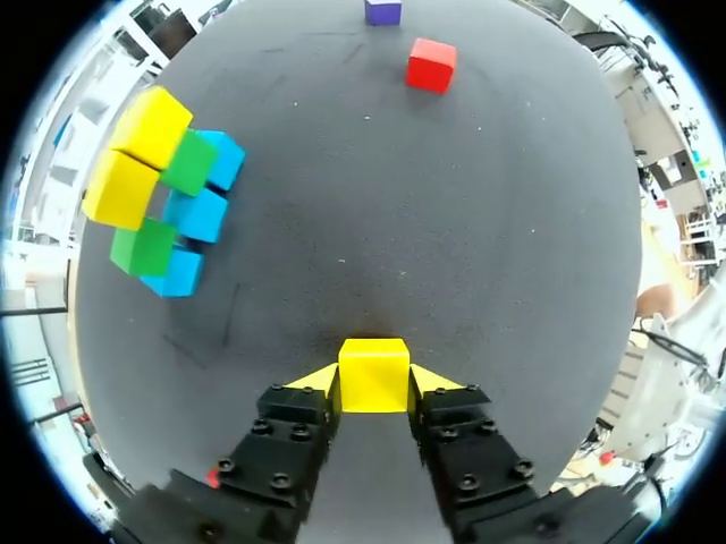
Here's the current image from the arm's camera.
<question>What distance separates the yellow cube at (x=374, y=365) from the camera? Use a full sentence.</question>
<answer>From the lens, the yellow cube at (x=374, y=365) is about 3.9 inches away.</answer>
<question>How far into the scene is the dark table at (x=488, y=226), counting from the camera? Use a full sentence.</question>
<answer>The photo places the dark table at (x=488, y=226) at a depth of 5.1 inches.</answer>
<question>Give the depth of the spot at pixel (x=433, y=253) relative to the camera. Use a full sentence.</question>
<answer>From the viewpoint of this photo, the spot at pixel (x=433, y=253) is 5.0 inches away.</answer>
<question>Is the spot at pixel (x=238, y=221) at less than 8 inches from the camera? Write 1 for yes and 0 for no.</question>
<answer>1</answer>
